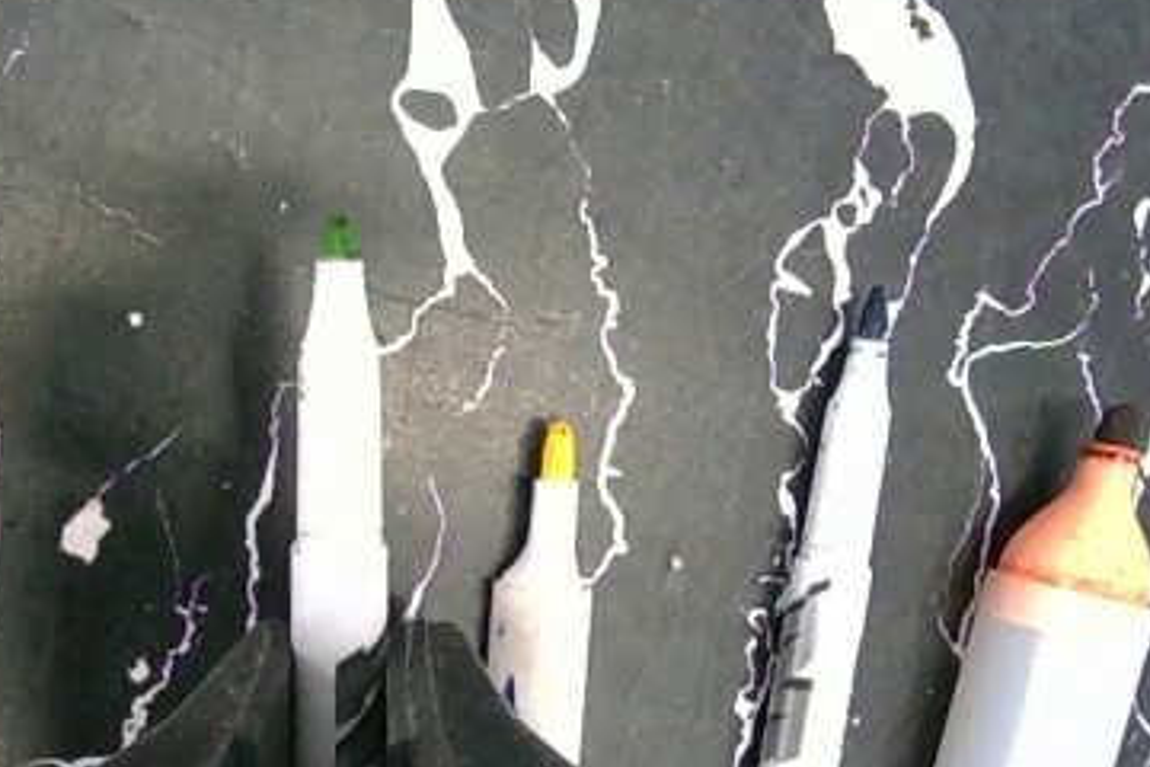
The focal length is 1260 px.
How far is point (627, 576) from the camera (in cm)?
16.5
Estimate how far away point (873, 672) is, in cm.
17.4
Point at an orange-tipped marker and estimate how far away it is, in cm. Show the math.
Location: (1068, 599)
Edge pixels: (978, 597), (1145, 651)
Size in pixels = √((1145 − 978)² + (651 − 597)²) = 176 px
True size ≈ 2.3 cm
Depth = focal length × true size ÷ size in pixels = 1260 × 2.3 ÷ 176 = 16.5 cm
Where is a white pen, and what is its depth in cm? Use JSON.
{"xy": [828, 592], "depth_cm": 16.2}
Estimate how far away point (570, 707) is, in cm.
15.8
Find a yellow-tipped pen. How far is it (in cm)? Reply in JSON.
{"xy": [557, 455], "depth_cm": 15.7}
